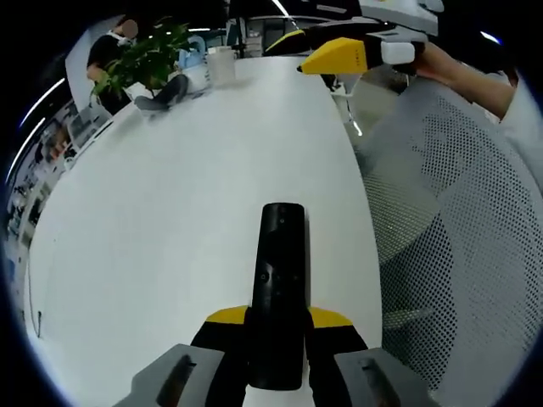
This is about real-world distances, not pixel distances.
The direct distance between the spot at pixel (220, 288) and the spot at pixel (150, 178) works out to 19.7 cm.
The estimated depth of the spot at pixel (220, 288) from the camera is 13.3 cm.
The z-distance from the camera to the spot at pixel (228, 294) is 13.1 cm.
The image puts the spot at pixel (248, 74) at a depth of 51.7 cm.
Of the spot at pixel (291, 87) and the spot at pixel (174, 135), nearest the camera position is the spot at pixel (174, 135).
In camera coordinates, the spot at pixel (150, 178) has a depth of 20.5 cm.
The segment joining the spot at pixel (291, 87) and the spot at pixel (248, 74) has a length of 28.9 cm.
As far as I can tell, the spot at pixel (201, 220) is 16.7 cm from the camera.
